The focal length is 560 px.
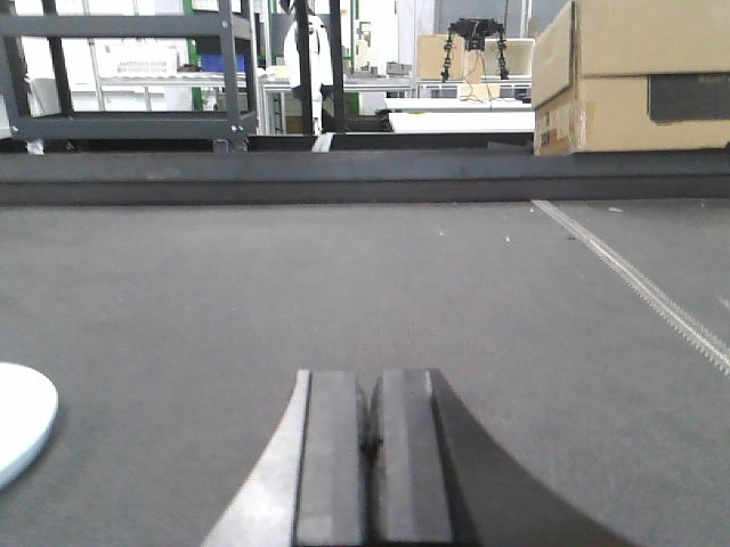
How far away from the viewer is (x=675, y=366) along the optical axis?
19.26 inches

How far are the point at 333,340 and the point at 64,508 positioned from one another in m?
0.258

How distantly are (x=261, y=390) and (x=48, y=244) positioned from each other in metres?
0.505

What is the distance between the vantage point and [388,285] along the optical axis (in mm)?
662

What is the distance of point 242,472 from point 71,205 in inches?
29.98

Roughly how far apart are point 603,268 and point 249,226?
508 millimetres

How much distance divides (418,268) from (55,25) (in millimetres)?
1376

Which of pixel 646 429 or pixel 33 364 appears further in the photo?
pixel 33 364

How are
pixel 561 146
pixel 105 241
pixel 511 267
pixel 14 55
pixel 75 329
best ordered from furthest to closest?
pixel 14 55
pixel 561 146
pixel 105 241
pixel 511 267
pixel 75 329

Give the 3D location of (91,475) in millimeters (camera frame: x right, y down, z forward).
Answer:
(-180, 146, 376)

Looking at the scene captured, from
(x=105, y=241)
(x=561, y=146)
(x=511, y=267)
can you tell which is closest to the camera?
(x=511, y=267)

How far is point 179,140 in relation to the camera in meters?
1.710

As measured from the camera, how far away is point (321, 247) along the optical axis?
78.3cm

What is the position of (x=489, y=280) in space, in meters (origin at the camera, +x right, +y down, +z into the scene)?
(0.148, 0.031, 0.668)

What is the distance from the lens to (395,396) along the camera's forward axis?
10.3 centimetres

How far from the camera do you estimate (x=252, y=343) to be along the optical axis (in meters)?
0.539

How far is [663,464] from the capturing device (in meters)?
0.376

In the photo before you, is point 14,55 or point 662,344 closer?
point 662,344

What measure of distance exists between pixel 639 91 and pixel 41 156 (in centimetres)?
100.7

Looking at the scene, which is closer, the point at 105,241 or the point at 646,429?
the point at 646,429

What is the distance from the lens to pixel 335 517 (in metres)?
0.077

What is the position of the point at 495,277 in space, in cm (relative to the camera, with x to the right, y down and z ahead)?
(15.8, 2.7, 67.9)

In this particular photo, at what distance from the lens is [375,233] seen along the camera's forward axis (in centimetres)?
84.2
